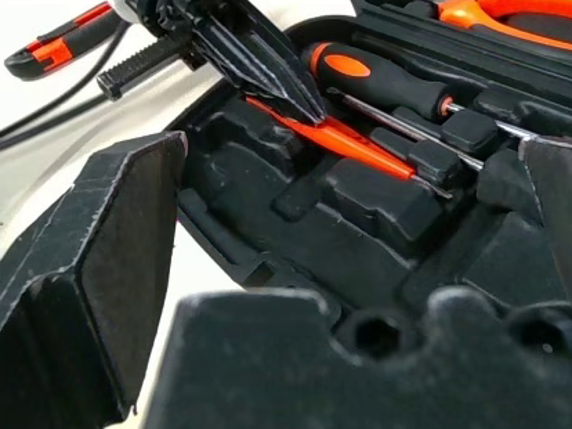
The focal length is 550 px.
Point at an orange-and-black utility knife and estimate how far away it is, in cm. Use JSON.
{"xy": [73, 39], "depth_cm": 40.7}
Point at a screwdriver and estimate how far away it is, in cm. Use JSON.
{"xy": [359, 74], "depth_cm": 26.5}
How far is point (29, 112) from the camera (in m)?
0.373
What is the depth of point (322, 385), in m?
0.044
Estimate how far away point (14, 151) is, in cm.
34.6
